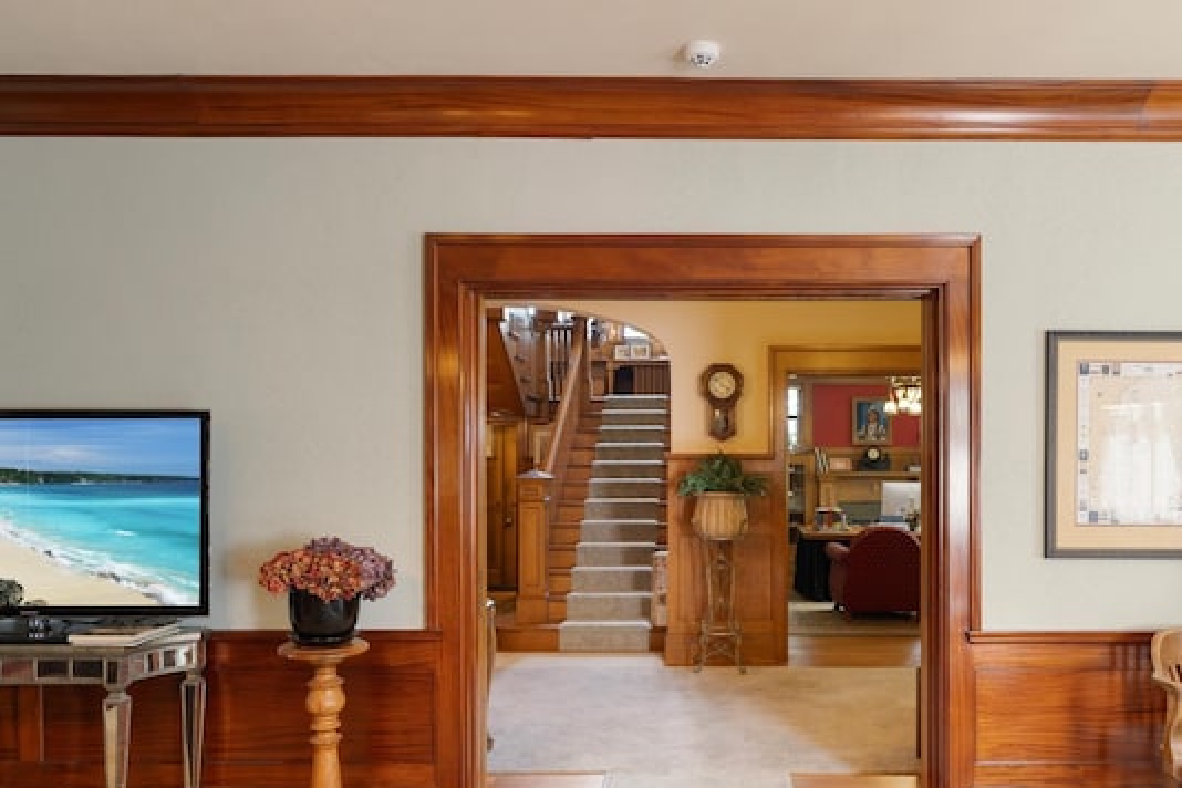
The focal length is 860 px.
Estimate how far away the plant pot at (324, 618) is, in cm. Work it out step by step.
Opposite edges: (289, 617), (358, 617)
True size ≈ 23.2 cm
Size in pixels = 358 − 289 = 69 px
Depth = focal length × true size / size in pixels = 860 × 23.2 / 69 = 289.2 cm
